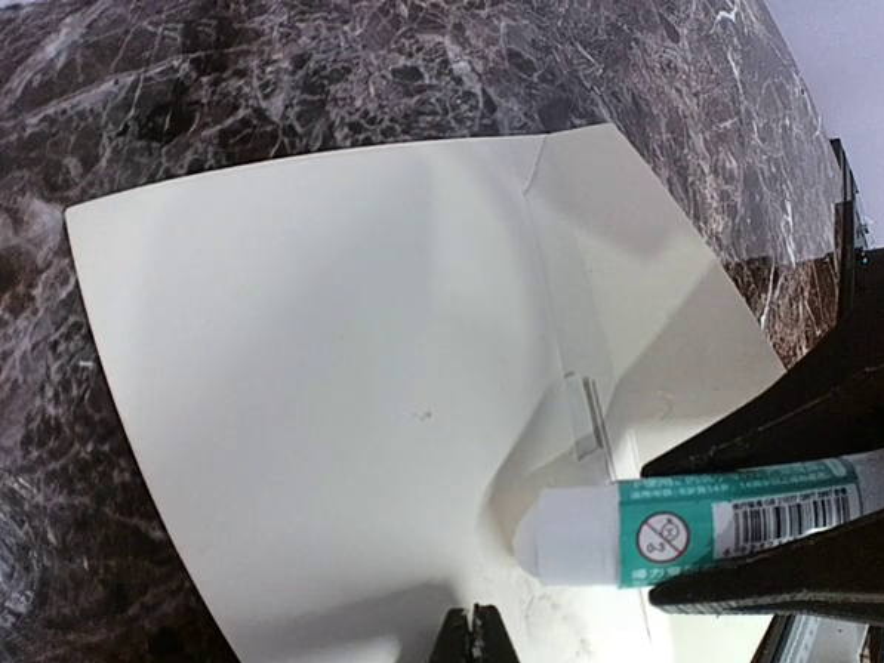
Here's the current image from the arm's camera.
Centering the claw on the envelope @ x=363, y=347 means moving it 2.0 centimetres to the left and 5.3 centimetres up.
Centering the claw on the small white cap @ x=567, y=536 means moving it 1.8 centimetres to the right and 1.9 centimetres up.
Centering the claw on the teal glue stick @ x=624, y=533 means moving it 2.8 centimetres to the right and 2.2 centimetres up.
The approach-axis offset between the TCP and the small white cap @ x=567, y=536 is 0.7 centimetres.
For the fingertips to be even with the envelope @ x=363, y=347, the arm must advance 1.9 centimetres.
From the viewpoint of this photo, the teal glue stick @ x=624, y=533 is 8.7 centimetres away.
